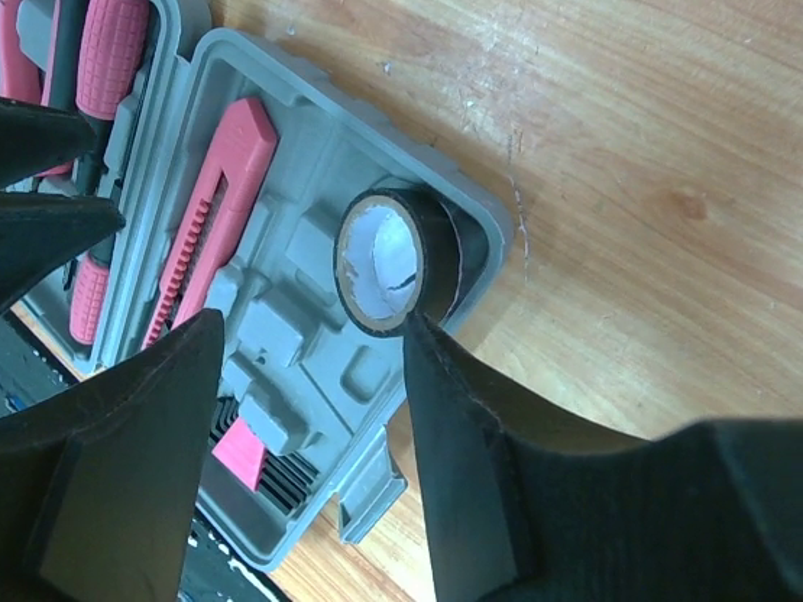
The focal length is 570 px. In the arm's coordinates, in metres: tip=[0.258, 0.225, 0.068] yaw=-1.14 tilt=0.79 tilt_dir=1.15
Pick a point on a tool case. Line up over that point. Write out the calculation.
Tool case: pixel (316, 385)
Where the gripper would land: (363, 294)
Offset right in the picture ≈ -0.031 m
Offset up in the picture ≈ -0.051 m
Picture right, in the arm's axes = (cos(yaw), sin(yaw)) = (cos(-1.14), sin(-1.14)) = (0.418, -0.909)
Picture up, in the arm's axes = (-sin(yaw), cos(yaw)) = (0.909, 0.418)
Move = offset right × picture right + offset up × picture up = -0.031 × (0.418, -0.909) + (-0.051) × (0.909, 0.418) = (-0.059, 0.007) m
Goal = tip + move = (0.258, 0.225) + (-0.059, 0.007) = (0.199, 0.232) m
Distance to move = √((-0.059)² + 0.007²) = 0.059 m
Lined up before moving (within 0.02 m)? 0.059 ≥ 0.02, so no
